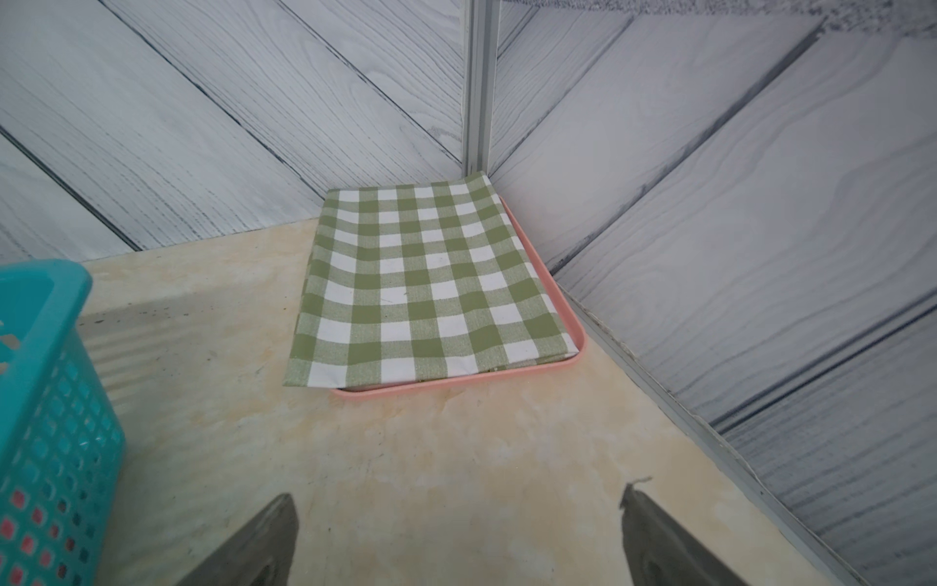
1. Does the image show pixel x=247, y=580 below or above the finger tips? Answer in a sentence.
Pixel x=247, y=580 appears below the finger tips in the image.
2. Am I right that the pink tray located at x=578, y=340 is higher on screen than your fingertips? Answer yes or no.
Yes.
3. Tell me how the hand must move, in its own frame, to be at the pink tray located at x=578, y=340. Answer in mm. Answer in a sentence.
In the gripper frame, the offset from the fingertips to the pink tray located at x=578, y=340 is 94 mm to the right, 55 mm down and 171 mm forward.
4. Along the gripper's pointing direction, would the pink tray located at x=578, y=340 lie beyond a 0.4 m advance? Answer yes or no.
no
